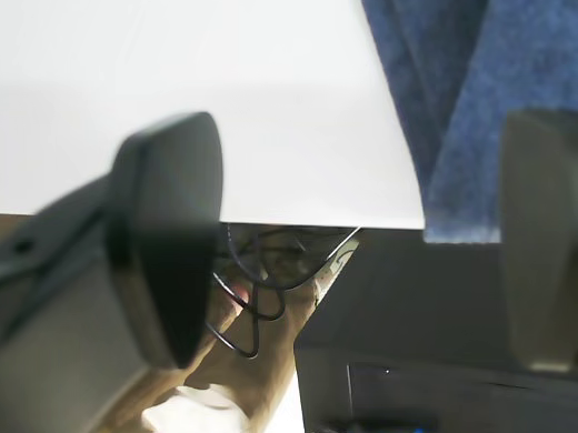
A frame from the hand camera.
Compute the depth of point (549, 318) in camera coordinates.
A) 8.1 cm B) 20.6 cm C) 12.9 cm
A
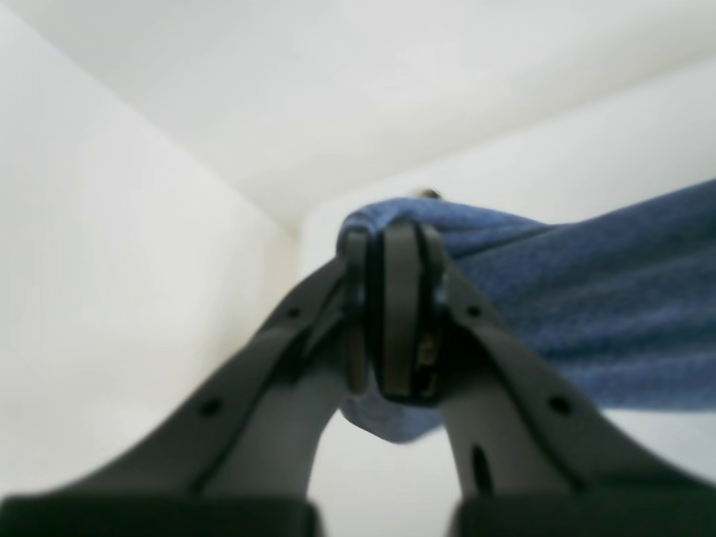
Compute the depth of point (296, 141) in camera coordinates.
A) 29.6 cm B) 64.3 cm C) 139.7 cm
B
